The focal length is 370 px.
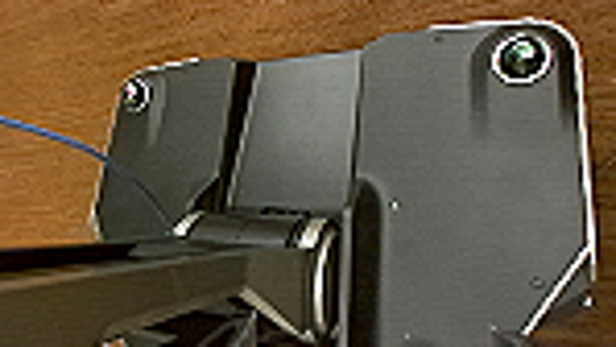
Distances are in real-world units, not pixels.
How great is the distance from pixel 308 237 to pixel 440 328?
175 mm

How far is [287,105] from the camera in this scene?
0.542 metres

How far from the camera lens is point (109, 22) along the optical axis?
1008 mm

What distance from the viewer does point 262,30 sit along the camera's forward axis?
32.34 inches

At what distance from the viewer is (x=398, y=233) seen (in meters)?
0.414

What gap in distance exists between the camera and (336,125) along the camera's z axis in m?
0.503

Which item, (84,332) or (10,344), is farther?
(84,332)

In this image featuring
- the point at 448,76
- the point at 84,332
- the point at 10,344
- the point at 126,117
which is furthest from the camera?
the point at 126,117

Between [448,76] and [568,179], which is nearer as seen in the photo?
[568,179]

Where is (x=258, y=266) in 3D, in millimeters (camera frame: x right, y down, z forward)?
(-37, 70, 283)

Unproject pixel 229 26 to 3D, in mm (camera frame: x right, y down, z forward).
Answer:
(-178, -335, 854)

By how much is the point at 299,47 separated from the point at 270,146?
13.35 inches

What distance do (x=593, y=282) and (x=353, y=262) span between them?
0.230 meters

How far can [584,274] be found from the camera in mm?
354

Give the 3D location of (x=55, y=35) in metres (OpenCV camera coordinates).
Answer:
(-0.739, -0.408, 1.105)

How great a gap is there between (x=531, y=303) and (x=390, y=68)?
0.987ft

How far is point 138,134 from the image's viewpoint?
0.588m

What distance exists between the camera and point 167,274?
0.677 feet

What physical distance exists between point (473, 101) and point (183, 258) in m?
0.349

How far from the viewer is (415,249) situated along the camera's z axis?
1.334ft

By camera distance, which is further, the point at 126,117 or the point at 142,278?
the point at 126,117

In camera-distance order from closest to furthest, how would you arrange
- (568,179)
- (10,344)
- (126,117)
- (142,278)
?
(10,344)
(142,278)
(568,179)
(126,117)

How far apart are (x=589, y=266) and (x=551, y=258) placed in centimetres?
3.0
